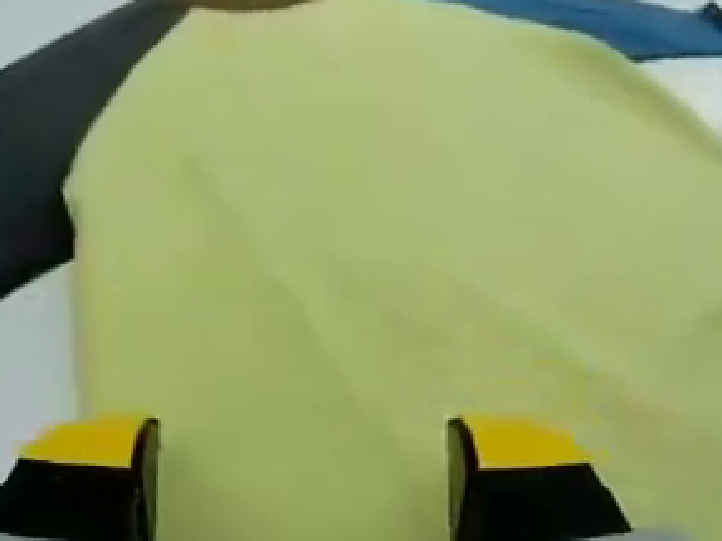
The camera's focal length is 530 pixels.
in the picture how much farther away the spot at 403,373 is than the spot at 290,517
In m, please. Depth difference is 0.031 metres.
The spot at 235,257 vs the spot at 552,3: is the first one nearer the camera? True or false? true
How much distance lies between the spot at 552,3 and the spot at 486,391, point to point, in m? Roughly 0.349 metres.
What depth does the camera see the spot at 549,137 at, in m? 0.247 metres, roughly.
